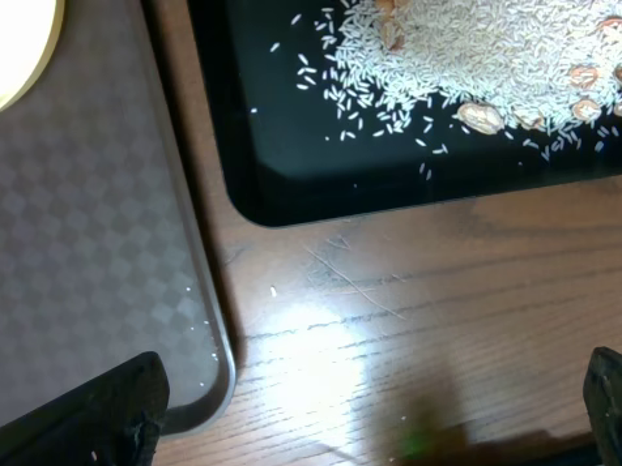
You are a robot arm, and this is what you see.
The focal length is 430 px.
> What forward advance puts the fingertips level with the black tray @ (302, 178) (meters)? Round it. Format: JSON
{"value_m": 0.18}
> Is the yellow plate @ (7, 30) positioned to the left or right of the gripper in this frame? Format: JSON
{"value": "left"}
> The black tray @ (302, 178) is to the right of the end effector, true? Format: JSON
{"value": false}
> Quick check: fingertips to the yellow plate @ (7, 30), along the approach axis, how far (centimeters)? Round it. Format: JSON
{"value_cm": 19}
